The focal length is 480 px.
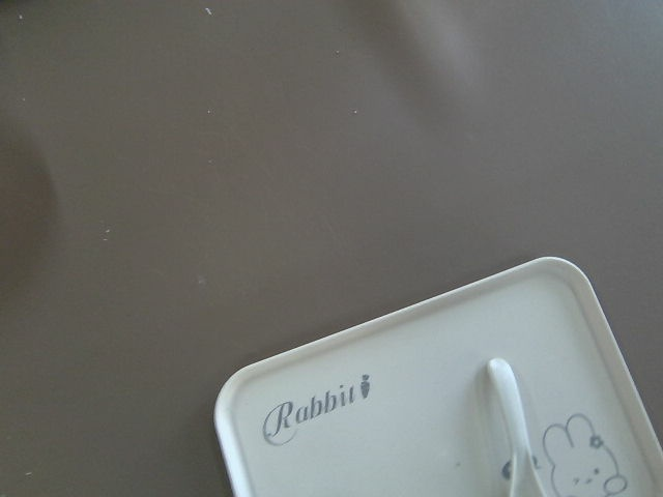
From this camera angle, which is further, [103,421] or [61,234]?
[61,234]

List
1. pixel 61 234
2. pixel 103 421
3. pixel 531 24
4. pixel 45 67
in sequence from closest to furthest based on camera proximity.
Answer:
1. pixel 103 421
2. pixel 61 234
3. pixel 45 67
4. pixel 531 24

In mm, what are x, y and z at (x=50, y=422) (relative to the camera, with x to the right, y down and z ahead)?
(-207, 126, 353)

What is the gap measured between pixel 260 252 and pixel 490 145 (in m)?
0.215

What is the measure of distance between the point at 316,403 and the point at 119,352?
154 millimetres

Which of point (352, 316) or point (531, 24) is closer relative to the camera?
point (352, 316)

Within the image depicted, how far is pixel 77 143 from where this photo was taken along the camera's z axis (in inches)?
15.50

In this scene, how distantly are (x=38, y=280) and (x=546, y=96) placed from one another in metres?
0.448

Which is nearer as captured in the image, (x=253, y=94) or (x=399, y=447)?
(x=399, y=447)

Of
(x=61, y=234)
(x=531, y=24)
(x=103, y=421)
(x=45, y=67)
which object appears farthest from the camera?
(x=531, y=24)

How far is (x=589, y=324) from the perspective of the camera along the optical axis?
385mm

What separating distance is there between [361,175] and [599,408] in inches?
10.32

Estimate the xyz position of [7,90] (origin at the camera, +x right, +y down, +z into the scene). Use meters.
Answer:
(-0.270, -0.134, 0.399)

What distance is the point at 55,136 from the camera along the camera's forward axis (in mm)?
394

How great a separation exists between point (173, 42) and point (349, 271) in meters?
0.249

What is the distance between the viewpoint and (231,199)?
0.392 metres

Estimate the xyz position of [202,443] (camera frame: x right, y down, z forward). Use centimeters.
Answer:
(-9.6, 14.2, 35.6)

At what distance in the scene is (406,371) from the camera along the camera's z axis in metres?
0.372

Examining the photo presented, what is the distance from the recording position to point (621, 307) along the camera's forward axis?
39.3 centimetres

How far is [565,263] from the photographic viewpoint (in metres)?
0.387

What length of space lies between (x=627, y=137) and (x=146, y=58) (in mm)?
422

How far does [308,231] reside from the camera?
0.390m

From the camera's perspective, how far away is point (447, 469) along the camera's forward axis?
14.16 inches
